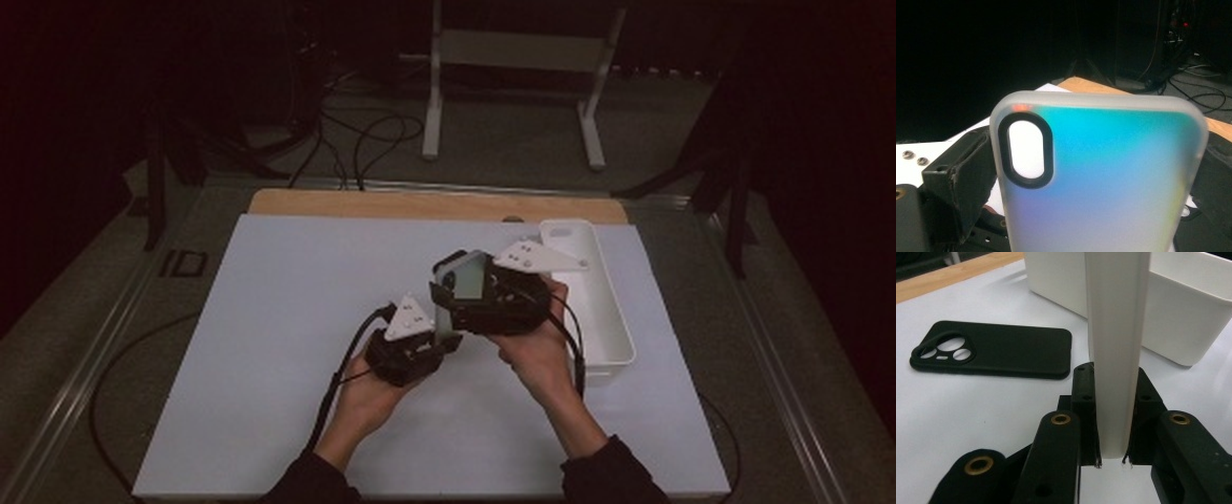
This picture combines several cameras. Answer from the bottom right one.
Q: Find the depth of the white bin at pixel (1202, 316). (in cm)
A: 22.5 centimeters.
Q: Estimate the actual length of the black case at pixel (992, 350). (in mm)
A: 160 millimeters.
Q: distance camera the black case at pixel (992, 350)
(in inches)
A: 10.0 inches.
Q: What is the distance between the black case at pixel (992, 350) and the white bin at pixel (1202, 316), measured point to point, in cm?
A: 21.9 centimeters.
